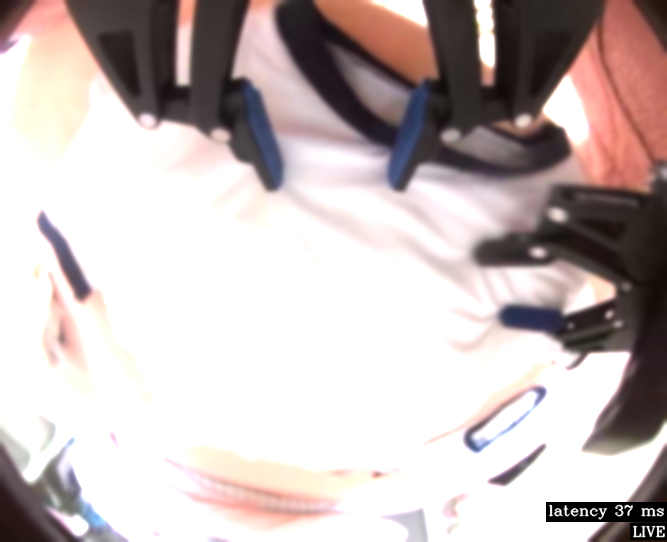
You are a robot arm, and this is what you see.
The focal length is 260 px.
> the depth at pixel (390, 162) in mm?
108
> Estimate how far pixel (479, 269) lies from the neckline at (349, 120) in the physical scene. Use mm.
118
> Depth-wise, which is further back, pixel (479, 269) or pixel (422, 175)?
pixel (479, 269)
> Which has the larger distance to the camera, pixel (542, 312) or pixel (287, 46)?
pixel (542, 312)
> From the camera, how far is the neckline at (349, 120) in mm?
108
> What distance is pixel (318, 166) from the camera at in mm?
117
